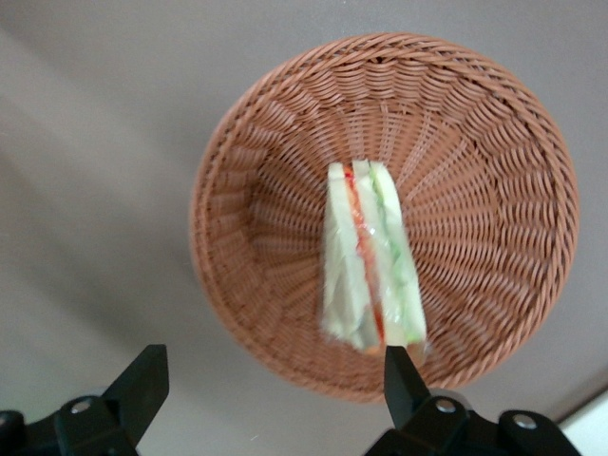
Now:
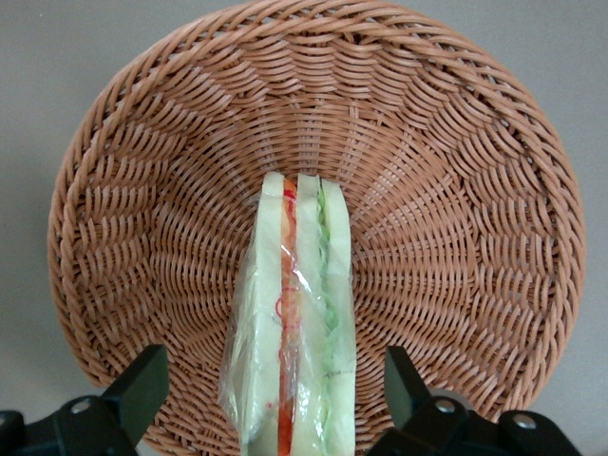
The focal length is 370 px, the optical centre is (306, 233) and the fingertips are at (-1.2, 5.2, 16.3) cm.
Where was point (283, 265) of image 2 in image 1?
[355, 223]
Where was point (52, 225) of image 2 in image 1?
[192, 225]
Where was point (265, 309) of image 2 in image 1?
[350, 252]
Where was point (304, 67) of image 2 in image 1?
[344, 85]
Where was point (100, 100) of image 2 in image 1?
[216, 135]
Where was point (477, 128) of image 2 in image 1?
[477, 103]
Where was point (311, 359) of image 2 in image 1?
[386, 278]
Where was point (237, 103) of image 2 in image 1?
[299, 118]
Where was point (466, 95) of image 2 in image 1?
[463, 81]
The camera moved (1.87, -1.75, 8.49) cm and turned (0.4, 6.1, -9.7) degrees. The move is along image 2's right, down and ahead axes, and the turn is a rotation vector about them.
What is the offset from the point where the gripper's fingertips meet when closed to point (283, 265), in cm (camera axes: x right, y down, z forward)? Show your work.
In image 1: (355, 223)
Lens distortion: small
With the camera's turn undone = (355, 223) rotated by (-0.4, -6.1, 9.7) degrees = (316, 231)
Parallax in y = 231 - 265 = -34 px
Pixels from centre = 231 - 233 = -2 px
Depth = (focal length × move down - pixels from centre × move ahead) / parallax = (370 × (-1.75) - (-2) × 8.49) / (-34) = (-647.5 - (-16.98)) / (-34) = -630.52 / (-34) = 18.5 cm
Right of the camera = (x - centre x) × depth / focal length = (283 - 306) × 18.5 / 370 = -1.1 cm
Down from the camera = (y - centre y) × depth / focal length = (265 - 233) × 18.5 / 370 = 1.6 cm
Offset = (right, down, depth) - fingertips = (-1.1, 1.6, 18.5) - (-1.2, 5.2, 16.3) = (0.1, -3.6, 2.2) cm
If I closed now, would that point be between the fingertips? no
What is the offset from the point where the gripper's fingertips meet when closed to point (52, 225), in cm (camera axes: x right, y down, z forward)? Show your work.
In image 1: (192, 225)
Lens distortion: small
With the camera's turn undone = (192, 225) rotated by (-0.4, -6.1, 9.7) degrees = (150, 204)
Parallax in x = 150 - 52 = 98 px
Pixels from centre = 150 - 306 = -156 px
Depth = (focal length × move right - pixels from centre × move ahead) / parallax = (370 × 1.87 - (-156) × 8.49) / 98 = (691.9 - (-1324.44)) / 98 = 2016.34 / 98 = 20.6 cm
Right of the camera = (x - centre x) × depth / focal length = (52 - 306) × 20.6 / 370 = -14.1 cm
Down from the camera = (y - centre y) × depth / focal length = (225 - 233) × 20.6 / 370 = -0.4 cm
Offset = (right, down, depth) - fingertips = (-14.1, -0.4, 20.6) - (-1.2, 5.2, 16.3) = (-12.9, -5.6, 4.3) cm
If I closed now, would that point be between the fingertips? no
